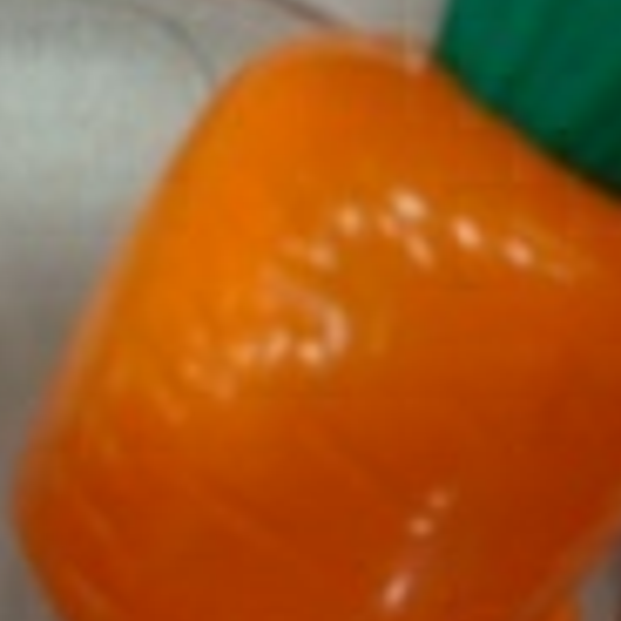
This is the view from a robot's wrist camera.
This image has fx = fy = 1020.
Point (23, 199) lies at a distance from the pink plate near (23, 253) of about 0.4 centimetres.
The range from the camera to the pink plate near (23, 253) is 8.5 centimetres.
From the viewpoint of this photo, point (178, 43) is 8.2 centimetres away.
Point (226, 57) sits 8.1 centimetres from the camera.
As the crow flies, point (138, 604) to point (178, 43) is 4.5 centimetres.
